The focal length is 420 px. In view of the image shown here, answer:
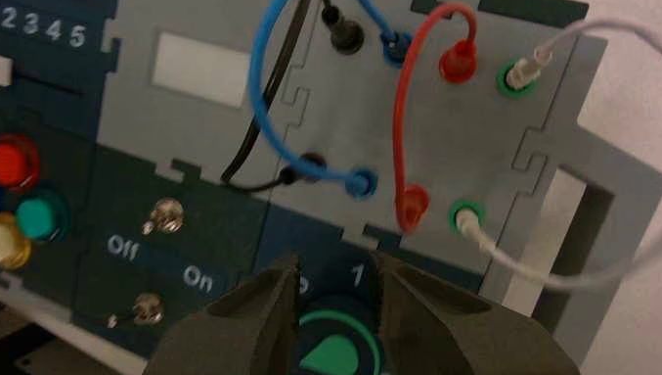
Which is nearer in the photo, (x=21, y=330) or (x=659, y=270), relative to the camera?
(x=659, y=270)

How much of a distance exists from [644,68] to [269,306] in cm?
24.6

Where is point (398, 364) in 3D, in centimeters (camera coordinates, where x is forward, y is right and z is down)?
(11.4, 1.8, 4.8)

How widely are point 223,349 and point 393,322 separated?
0.198 ft

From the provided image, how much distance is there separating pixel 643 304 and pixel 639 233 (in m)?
0.115

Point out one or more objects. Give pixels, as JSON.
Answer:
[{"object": "black wire", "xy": [281, 60]}, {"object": "red wire", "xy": [401, 107]}, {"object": "blue wire", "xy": [258, 87]}]

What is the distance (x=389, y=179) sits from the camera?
0.180m

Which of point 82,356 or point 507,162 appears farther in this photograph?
point 82,356

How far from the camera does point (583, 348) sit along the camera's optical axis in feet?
0.566

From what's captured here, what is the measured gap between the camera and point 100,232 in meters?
0.218

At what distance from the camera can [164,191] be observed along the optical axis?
206 mm

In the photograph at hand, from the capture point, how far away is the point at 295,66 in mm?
183

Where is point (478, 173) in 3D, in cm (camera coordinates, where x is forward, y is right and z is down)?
(17.2, 6.0, -0.6)

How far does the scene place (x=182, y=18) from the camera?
192 mm

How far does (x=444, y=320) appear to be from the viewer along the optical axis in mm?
85

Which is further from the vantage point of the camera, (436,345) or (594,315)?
(594,315)

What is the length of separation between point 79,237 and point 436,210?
0.622ft

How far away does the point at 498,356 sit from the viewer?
73 mm
